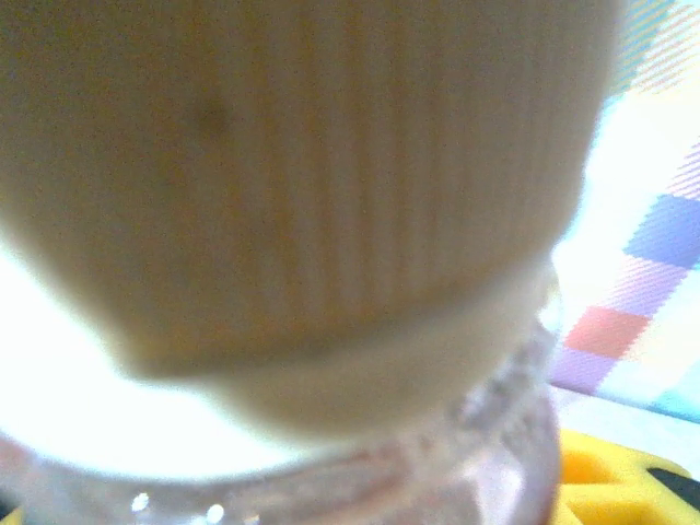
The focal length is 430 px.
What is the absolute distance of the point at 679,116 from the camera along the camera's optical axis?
1.424 feet

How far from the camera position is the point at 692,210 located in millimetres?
486

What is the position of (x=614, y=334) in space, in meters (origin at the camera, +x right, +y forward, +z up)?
(0.387, 0.610, -0.101)

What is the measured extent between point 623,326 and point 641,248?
0.431 ft

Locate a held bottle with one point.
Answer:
(361,482)

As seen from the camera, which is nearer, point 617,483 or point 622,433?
point 617,483

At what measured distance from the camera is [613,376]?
655 mm

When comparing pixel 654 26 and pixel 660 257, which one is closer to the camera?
pixel 654 26

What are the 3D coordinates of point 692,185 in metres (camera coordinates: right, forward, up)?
(0.387, 0.471, 0.087)

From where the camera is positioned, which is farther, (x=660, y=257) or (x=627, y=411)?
(x=627, y=411)

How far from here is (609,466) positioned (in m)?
0.06

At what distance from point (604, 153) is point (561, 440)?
49.5 centimetres

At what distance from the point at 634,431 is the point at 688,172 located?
0.39m

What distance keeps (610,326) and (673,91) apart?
1.053 feet

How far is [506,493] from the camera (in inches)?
2.51

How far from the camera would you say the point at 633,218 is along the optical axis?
0.51 meters

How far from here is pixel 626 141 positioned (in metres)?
0.46

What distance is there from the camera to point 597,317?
599mm
